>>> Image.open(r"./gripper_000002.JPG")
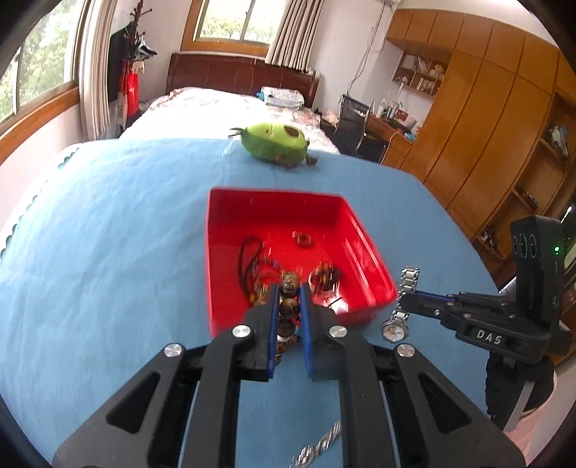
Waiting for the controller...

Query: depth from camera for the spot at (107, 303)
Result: 21.3 cm.
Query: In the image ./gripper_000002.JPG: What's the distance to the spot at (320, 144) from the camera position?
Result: 173.4 cm.
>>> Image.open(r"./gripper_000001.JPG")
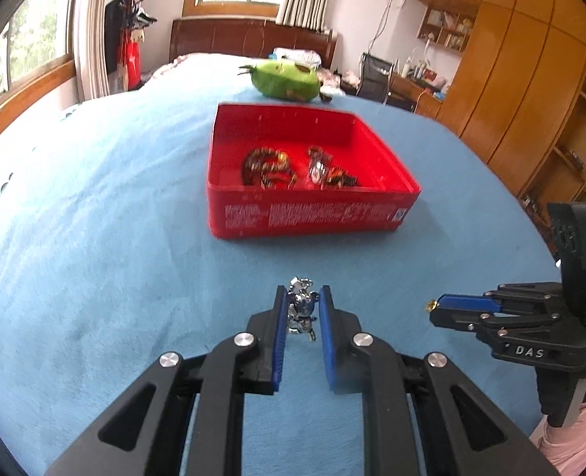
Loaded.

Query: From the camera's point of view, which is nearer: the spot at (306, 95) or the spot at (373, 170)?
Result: The spot at (373, 170).
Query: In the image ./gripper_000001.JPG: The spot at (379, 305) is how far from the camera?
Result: 23.9 cm.
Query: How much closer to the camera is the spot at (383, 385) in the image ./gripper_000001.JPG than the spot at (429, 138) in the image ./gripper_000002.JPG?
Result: 161.2 cm.
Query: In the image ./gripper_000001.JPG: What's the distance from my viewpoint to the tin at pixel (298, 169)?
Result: 36.5 cm.
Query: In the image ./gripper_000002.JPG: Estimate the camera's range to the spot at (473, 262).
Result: 54.1 cm.
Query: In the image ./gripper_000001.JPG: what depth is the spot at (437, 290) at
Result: 26.3 cm.
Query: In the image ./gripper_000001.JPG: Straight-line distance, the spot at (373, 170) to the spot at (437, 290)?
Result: 21.7 cm.
